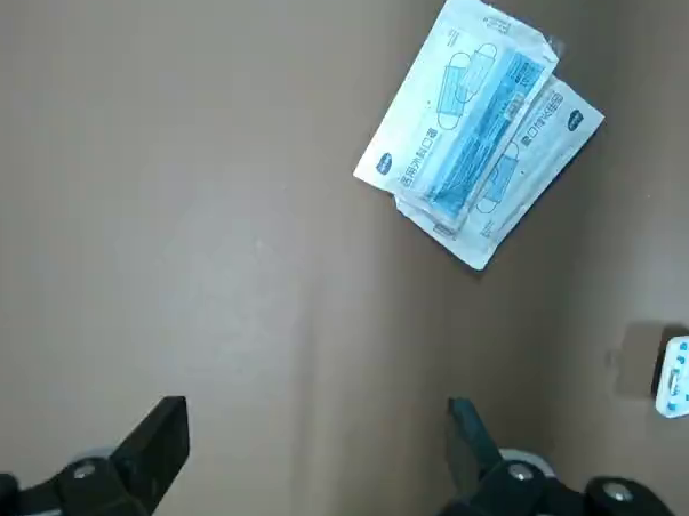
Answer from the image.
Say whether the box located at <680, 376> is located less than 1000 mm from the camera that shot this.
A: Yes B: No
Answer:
A
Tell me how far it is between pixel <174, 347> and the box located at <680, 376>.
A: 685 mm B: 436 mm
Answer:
A
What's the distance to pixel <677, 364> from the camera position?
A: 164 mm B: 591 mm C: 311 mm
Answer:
B
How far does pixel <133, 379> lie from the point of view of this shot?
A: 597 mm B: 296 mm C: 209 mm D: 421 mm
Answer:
A
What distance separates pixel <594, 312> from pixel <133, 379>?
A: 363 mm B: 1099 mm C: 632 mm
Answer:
C
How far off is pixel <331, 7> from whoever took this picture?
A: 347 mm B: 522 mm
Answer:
B
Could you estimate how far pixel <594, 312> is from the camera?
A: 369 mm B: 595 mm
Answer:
B
